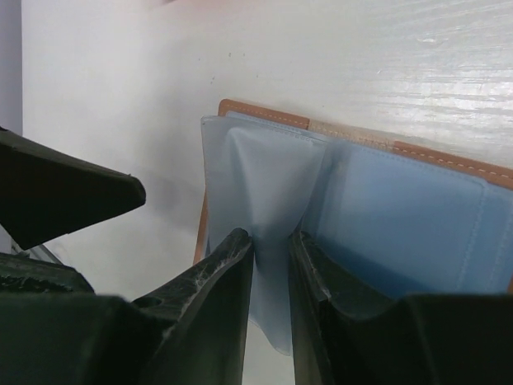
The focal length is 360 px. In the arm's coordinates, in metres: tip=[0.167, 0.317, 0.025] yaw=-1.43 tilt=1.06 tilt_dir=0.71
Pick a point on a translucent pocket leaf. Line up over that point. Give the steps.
Translucent pocket leaf: at (260, 181)
Where the gripper would land: (275, 239)
Offset right in the image ≈ -0.008 m
Offset up in the image ≈ 0.024 m
Image right, in the arm's axes = (cos(yaw), sin(yaw)) = (cos(-1.43), sin(-1.43)) = (0.140, -0.990)
Image up, in the arm's axes = (-sin(yaw), cos(yaw)) = (0.990, 0.140)
Move = offset right * image right + offset up * image up = -0.008 * (0.140, -0.990) + 0.024 * (0.990, 0.140) = (0.023, 0.011) m
New position = tip + move = (0.167, 0.317) + (0.023, 0.011) = (0.190, 0.328) m
Length of the move = sqrt(0.023^2 + 0.011^2) = 0.025 m
Lined up already (within 0.02 m)? 0.025 >= 0.02, so no
